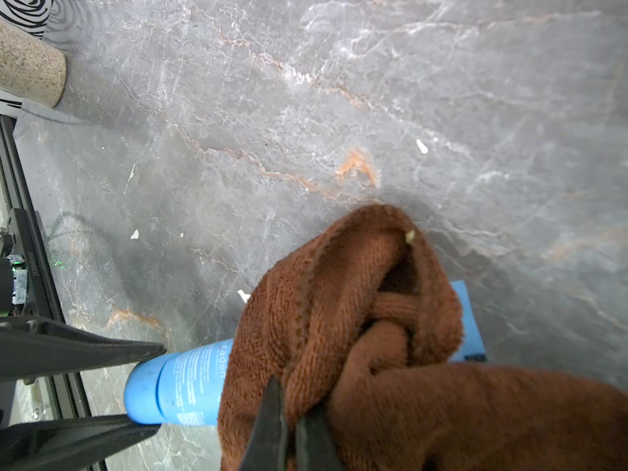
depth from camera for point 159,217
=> About 7.0 inches
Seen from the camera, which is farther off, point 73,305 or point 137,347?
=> Point 73,305
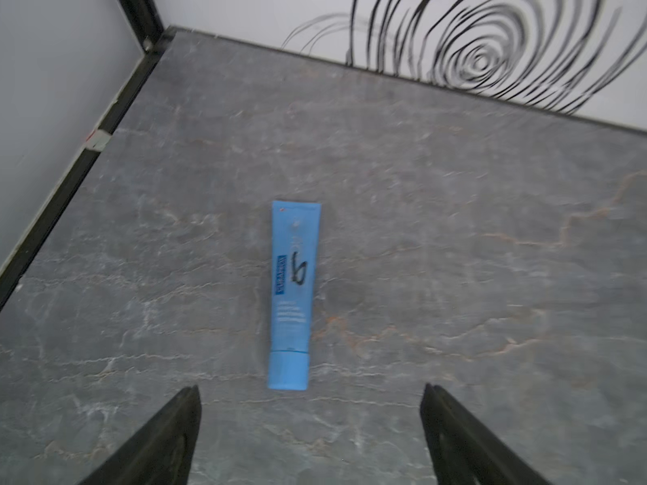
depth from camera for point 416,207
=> About 10.9 inches
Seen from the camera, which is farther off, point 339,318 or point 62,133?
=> Point 62,133
